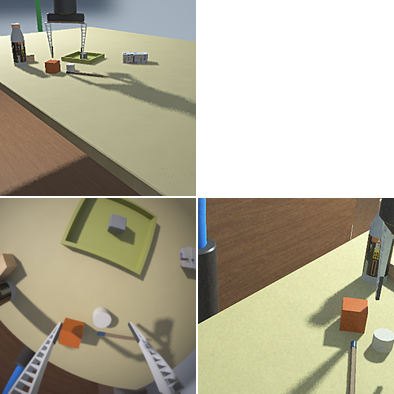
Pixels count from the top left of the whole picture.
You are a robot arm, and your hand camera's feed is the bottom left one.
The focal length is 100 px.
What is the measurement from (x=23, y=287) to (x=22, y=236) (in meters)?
0.102

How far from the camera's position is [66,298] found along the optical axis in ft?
0.521

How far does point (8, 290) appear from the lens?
0.401 feet

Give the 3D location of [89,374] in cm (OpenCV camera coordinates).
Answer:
(-2.2, 26.9, 24.8)

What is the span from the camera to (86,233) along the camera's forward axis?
4.91 inches

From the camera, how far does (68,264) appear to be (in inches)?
5.55

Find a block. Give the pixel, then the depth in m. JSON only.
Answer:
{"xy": [116, 224], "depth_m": 0.104}

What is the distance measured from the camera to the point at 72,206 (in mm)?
108

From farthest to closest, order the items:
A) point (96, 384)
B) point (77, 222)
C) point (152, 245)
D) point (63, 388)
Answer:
point (96, 384) → point (63, 388) → point (152, 245) → point (77, 222)

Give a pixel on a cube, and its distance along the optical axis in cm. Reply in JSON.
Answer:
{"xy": [71, 333], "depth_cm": 13.9}

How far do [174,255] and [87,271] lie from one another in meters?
0.183

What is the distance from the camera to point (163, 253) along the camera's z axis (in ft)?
0.469

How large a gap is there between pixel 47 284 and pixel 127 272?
137mm

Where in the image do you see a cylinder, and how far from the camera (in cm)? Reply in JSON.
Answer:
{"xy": [101, 317], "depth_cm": 15.0}

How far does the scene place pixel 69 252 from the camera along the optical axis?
13.5cm

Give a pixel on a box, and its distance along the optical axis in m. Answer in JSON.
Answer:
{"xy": [187, 261], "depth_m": 0.126}

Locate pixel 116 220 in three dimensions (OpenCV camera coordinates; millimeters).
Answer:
(29, -103, 102)

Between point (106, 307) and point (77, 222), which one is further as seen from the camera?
point (106, 307)

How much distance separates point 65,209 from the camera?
0.109m

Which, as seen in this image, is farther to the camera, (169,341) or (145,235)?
(169,341)

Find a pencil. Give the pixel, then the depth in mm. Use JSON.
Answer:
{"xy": [117, 336], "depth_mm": 184}

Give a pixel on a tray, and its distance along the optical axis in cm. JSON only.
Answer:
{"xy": [111, 243], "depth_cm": 13.3}
